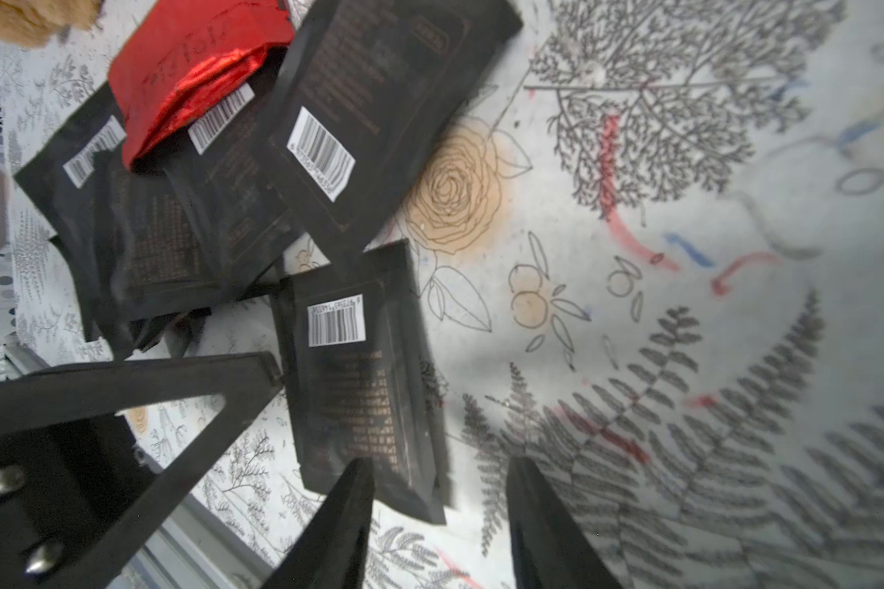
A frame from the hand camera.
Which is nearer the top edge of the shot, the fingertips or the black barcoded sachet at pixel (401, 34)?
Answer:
The black barcoded sachet at pixel (401, 34).
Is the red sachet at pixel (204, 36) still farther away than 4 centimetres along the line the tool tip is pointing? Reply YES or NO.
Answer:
YES.
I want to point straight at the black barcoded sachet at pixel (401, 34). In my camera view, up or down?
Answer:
Up.
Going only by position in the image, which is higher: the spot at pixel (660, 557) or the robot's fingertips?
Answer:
The robot's fingertips.
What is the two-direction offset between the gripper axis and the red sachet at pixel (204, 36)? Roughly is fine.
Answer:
9 centimetres left; 11 centimetres up.
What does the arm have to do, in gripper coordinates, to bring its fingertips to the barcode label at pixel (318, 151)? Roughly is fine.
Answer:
5 centimetres left; 7 centimetres up; 7 centimetres forward.
